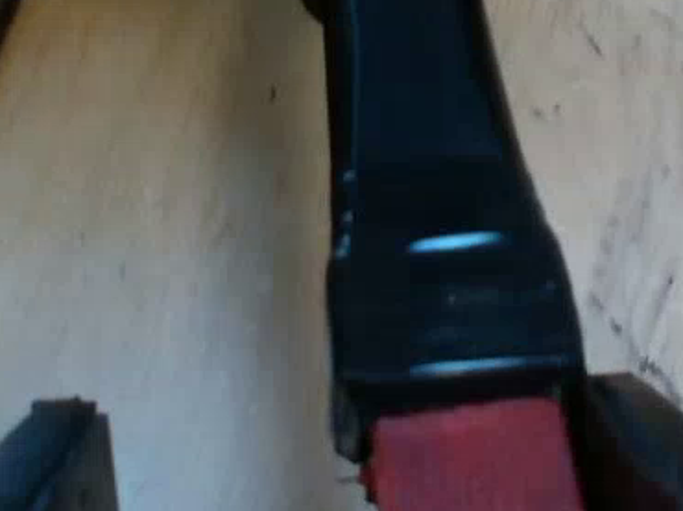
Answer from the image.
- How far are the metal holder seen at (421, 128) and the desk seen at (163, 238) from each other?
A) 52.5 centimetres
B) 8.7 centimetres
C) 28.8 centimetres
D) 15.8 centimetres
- D
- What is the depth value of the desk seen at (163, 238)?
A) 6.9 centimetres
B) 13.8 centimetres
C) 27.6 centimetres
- C
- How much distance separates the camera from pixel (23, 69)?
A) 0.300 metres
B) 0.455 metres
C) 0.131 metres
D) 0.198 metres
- A
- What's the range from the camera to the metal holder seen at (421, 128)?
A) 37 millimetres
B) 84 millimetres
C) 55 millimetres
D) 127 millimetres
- D
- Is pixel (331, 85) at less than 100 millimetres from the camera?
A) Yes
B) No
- B
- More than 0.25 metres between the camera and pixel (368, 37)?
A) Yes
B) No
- B
